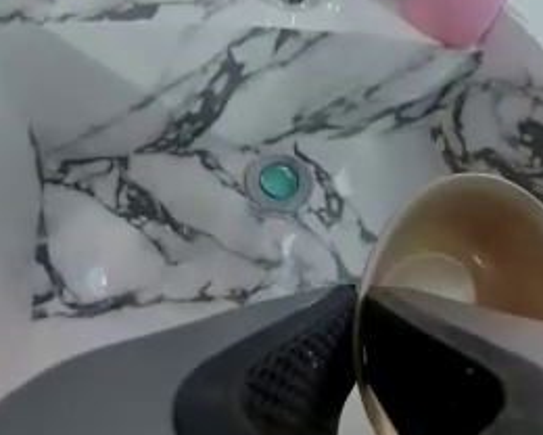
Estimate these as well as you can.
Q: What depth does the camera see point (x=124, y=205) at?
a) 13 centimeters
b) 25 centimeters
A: b)
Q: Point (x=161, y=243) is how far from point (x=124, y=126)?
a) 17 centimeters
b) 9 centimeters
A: b)
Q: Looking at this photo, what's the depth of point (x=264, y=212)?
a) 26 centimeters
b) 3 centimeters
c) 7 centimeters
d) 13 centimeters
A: a)
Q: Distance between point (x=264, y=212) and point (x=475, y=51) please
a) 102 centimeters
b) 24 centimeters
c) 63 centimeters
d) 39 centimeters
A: b)
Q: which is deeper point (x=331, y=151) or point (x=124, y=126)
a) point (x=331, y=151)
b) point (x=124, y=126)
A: a)
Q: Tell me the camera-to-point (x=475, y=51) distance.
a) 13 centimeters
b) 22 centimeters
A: b)
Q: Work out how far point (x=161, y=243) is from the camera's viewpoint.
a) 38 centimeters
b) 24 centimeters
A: b)
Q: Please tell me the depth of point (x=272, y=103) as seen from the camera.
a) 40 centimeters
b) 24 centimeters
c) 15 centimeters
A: b)
